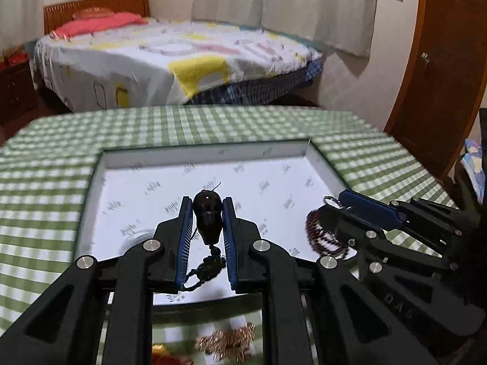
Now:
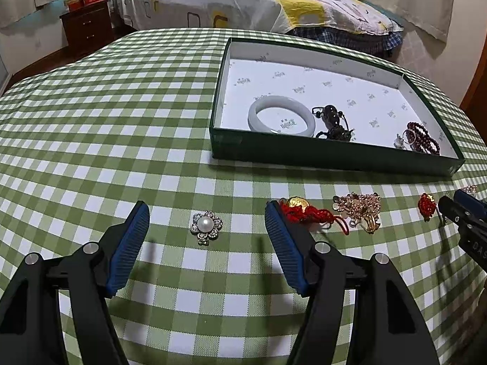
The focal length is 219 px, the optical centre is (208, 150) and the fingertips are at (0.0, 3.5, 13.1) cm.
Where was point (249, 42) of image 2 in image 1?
[121, 152]
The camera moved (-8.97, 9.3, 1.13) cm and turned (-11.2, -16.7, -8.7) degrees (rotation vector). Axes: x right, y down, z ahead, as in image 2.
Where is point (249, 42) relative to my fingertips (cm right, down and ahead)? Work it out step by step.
Match in image 1: (121, 152)
Lens distortion: too large to triangulate
Estimated depth ≈ 29.4 cm
Right of the camera ≈ 6.2 cm
Down from the camera ≈ -16.1 cm
Offset = (right, down, depth) − fingertips = (6.2, -16.1, 29.4) − (0.0, 3.5, 13.1) = (6.2, -19.6, 16.3) cm
Is that point where the fingertips would close? no
